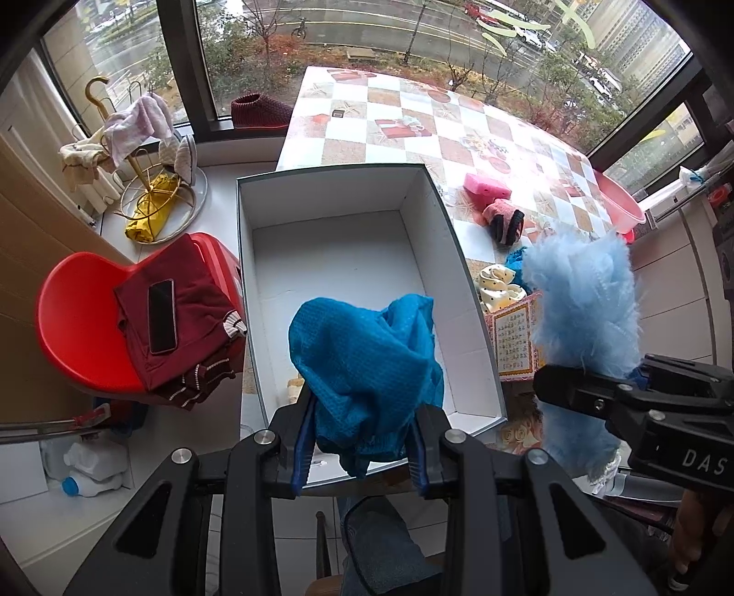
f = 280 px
1. Find out if the surface at column 182, row 357 is farther than 0.7 m from the camera
Write 1 for yes and 0 for no.
0
2. Depth estimate for the limp teal cloth @ column 367, row 361, please. (in m) Number only.
0.077
3. How far apart, point to point, are the desk @ column 542, row 193 and the white box @ column 453, row 256 (m)? Number only.
0.371
4. Give me the difference in range between the desk @ column 542, row 193 and the white box @ column 453, row 256, the first being farther. (in m) Number only.
0.175
5. Which is closer to the camera if you compare the surface at column 217, row 111 and the surface at column 414, row 401?
surface at column 414, row 401
6. how far is the limp teal cloth @ column 367, row 361 from the surface at column 232, row 314 in real life
(in m) Number only.
0.511
7. Does the surface at column 276, row 215 sit beyond the 0.2 m mark from the camera? Write 1 for yes and 0 for no.
1
